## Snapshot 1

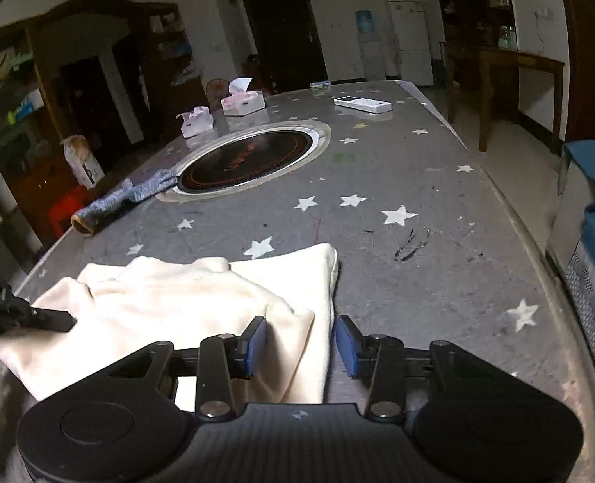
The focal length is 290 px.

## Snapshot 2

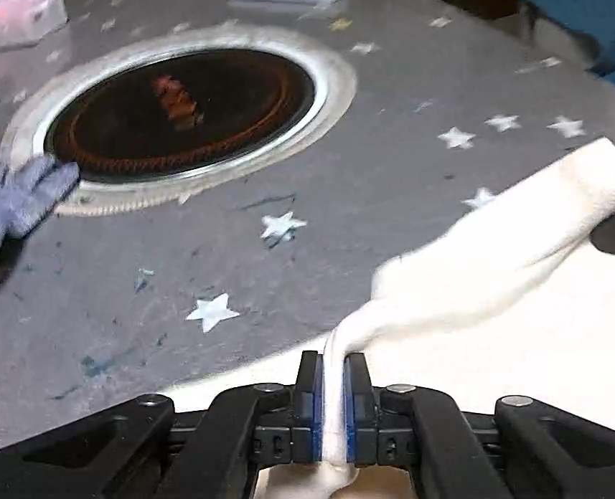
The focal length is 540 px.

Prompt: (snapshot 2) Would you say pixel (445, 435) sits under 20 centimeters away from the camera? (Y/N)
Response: Y.

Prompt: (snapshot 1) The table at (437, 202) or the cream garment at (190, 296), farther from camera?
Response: The table.

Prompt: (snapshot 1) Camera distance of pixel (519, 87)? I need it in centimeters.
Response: 185 centimeters.

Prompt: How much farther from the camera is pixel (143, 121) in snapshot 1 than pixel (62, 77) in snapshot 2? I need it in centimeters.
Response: 346 centimeters.

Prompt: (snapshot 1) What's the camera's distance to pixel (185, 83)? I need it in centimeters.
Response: 342 centimeters.

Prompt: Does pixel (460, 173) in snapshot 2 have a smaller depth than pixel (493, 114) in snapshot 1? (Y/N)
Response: Y.

